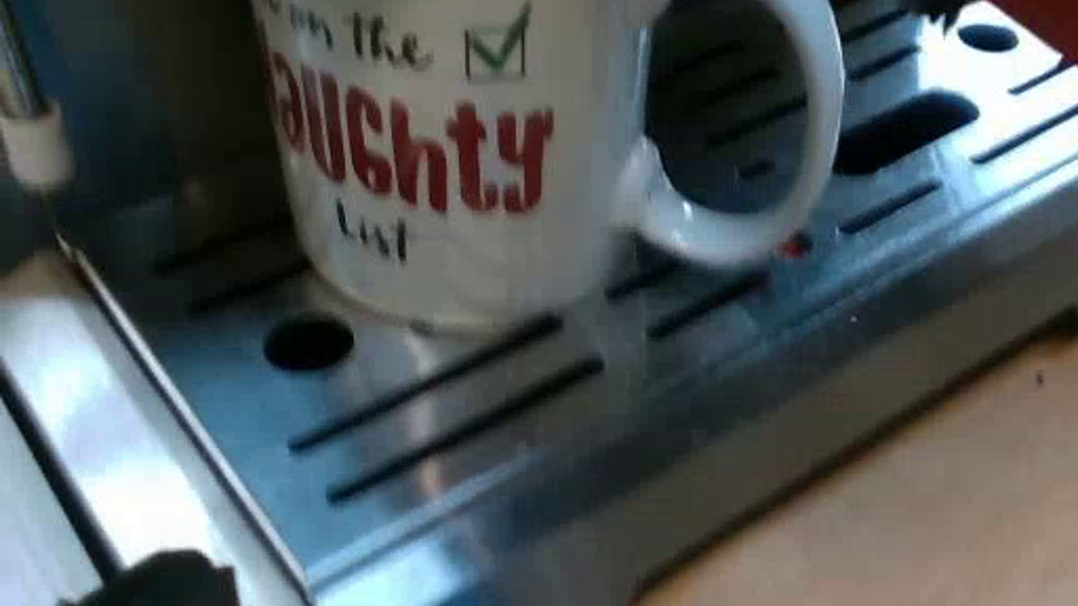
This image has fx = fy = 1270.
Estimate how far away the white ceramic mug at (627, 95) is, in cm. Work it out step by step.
Real size ≈ 11.3 cm
Endpoints: (268, 88), (840, 100)
Size in the image = √((840 − 268)² + (100 − 88)²) = 572 px
Depth = focal length × real size ÷ size in the image = 1270 × 11.3 ÷ 572 = 25.1 cm
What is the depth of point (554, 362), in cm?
27.8
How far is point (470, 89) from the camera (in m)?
0.236
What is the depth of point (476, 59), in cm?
23.2
